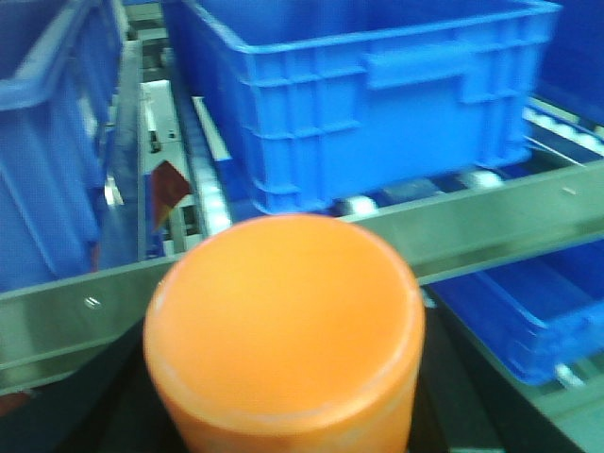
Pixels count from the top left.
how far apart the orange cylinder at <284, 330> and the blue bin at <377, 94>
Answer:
~381 mm
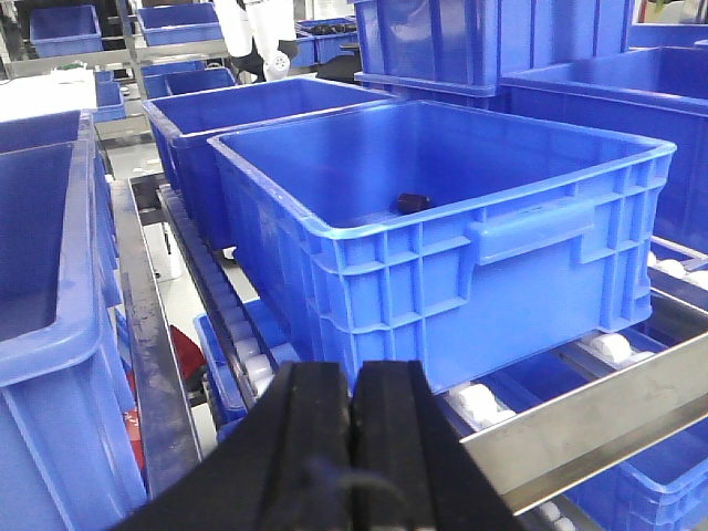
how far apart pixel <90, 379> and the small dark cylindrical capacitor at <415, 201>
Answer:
~571 mm
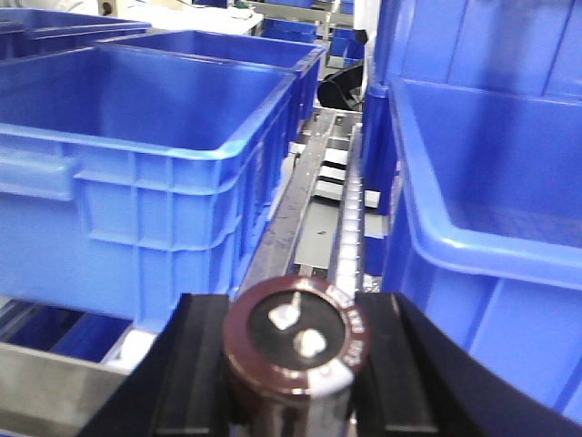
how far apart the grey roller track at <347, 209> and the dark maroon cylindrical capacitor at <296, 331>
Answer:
~562 mm
